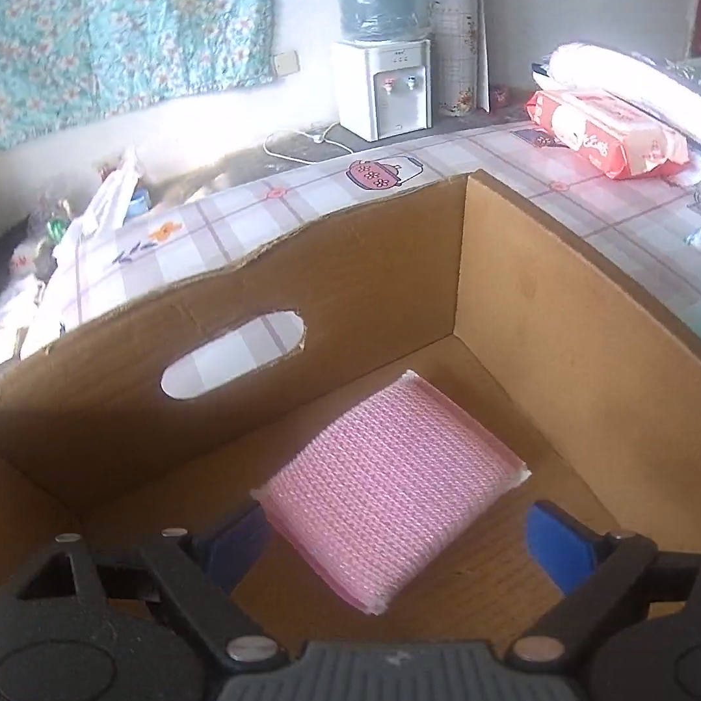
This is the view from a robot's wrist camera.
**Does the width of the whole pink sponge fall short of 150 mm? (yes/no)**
yes

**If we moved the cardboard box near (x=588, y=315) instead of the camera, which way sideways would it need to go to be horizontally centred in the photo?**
left

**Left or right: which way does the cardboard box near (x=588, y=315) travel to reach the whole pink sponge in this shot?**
left

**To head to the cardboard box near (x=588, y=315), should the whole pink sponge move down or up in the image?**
up

